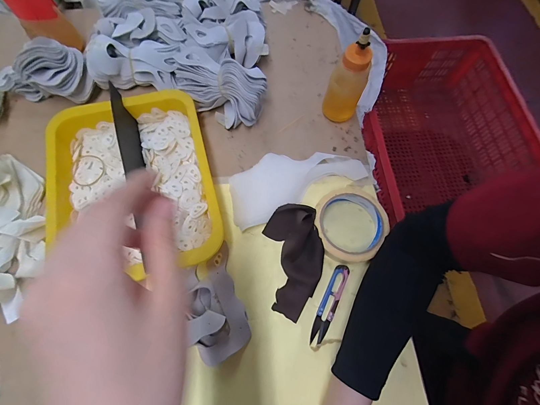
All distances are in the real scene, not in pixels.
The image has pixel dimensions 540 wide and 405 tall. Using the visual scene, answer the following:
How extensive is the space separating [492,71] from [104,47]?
973 millimetres

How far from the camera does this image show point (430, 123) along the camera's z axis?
896mm

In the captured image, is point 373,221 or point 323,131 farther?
point 323,131

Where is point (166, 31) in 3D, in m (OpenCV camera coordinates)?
(-0.163, -0.271, 0.426)

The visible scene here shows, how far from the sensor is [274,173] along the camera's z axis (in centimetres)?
38.1

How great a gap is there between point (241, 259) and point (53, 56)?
0.369 meters

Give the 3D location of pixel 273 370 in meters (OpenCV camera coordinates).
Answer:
(0.004, 0.193, 0.309)

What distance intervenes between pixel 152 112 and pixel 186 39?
146 millimetres

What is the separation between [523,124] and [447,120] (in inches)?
8.75

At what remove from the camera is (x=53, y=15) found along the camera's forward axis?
404 mm

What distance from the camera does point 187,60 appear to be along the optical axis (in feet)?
1.240

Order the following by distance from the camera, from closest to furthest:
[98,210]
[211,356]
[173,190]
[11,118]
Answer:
[98,210], [211,356], [173,190], [11,118]

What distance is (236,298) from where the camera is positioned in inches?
12.97

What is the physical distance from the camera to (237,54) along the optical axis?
16.76 inches

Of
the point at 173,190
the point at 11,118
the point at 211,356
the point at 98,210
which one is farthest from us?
the point at 11,118

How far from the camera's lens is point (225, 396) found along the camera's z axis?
30.1cm

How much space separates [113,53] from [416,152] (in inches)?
33.04

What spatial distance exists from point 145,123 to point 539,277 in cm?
47.6

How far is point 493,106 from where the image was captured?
0.788m

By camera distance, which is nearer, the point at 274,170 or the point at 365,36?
the point at 365,36

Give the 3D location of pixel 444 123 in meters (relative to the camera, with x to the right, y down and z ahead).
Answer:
(0.578, -0.261, 0.894)

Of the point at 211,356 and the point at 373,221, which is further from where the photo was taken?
the point at 373,221

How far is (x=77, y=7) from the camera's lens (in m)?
0.505
